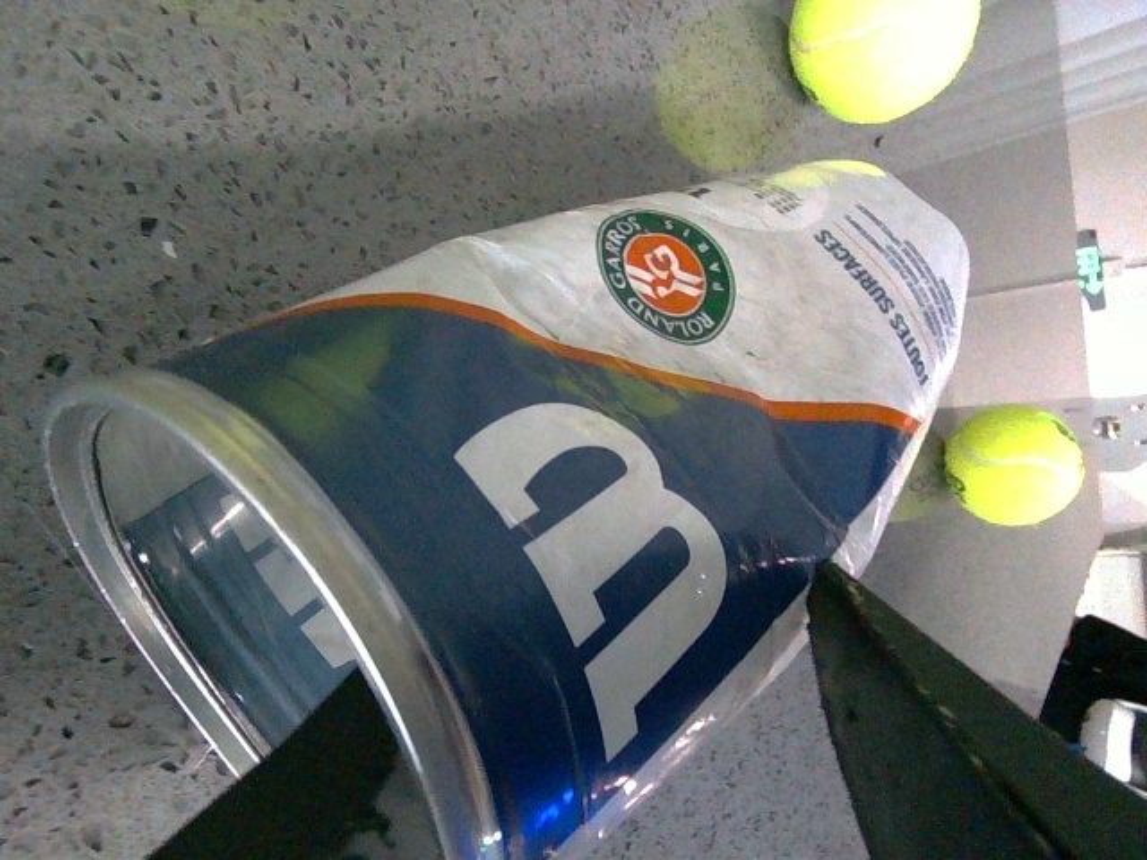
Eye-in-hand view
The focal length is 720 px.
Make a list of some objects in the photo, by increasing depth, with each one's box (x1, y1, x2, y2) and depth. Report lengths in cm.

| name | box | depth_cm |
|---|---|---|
| yellow tennis ball | [790, 0, 980, 124] | 26.3 |
| yellow tennis ball | [944, 405, 1084, 525] | 37.9 |

